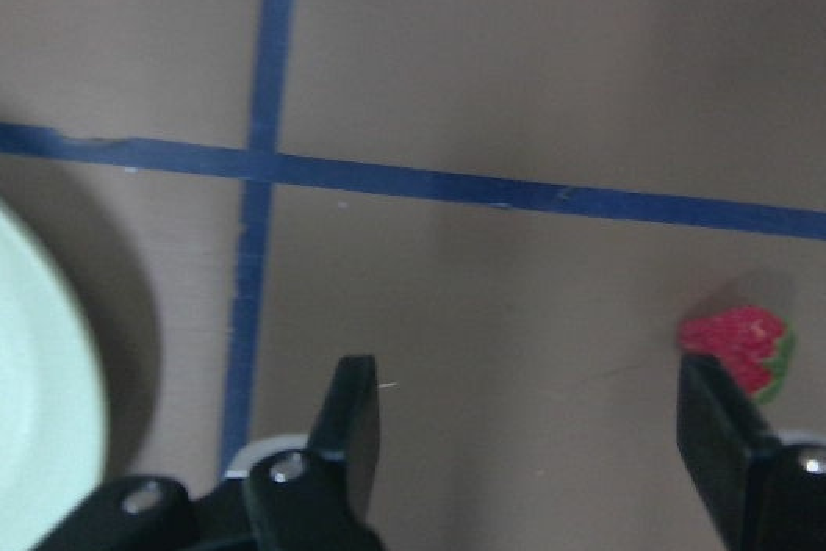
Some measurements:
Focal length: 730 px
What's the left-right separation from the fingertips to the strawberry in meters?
right by 0.076
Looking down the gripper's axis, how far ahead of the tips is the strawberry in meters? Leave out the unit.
0.079
